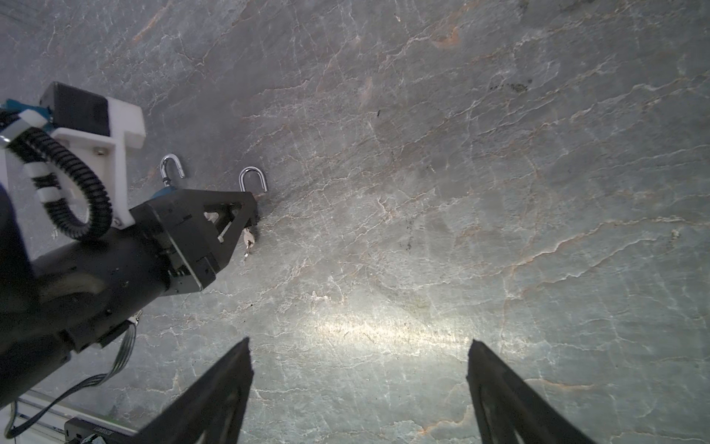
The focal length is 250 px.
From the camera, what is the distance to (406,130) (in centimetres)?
21.7

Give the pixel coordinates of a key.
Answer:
(248, 238)

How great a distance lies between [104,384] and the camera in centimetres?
38.9

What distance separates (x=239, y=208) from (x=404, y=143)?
17.3 centimetres

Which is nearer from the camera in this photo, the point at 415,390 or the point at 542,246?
the point at 542,246

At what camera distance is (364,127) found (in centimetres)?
22.9

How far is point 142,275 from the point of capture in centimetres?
16.2

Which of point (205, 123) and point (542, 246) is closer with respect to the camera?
point (542, 246)

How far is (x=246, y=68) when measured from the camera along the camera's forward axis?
272 mm

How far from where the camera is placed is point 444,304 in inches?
8.35

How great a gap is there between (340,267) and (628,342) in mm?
220

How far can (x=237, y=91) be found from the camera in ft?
0.909

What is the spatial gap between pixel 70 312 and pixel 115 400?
39.8cm

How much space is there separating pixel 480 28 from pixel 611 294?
0.207m

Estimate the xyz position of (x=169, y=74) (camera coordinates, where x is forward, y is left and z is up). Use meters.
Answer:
(0.312, 0.238, 0.163)

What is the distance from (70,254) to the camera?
14.5cm

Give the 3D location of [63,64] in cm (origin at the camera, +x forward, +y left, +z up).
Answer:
(39.1, 46.5, 21.9)

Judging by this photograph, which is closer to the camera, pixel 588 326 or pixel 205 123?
pixel 588 326
